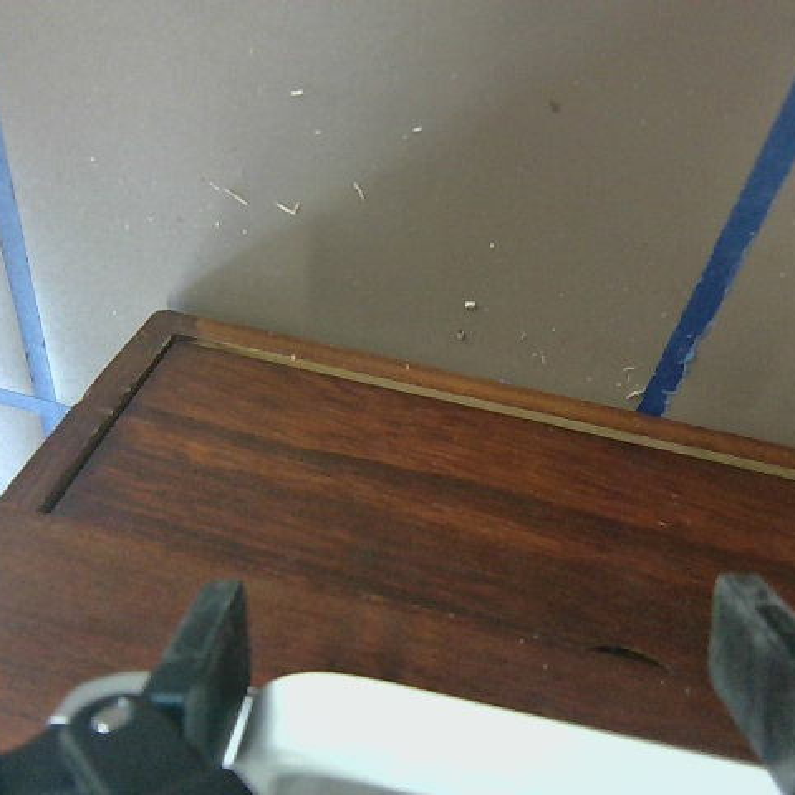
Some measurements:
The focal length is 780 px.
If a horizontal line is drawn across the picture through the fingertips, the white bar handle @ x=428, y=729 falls below it.
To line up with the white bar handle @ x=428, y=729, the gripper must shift left.
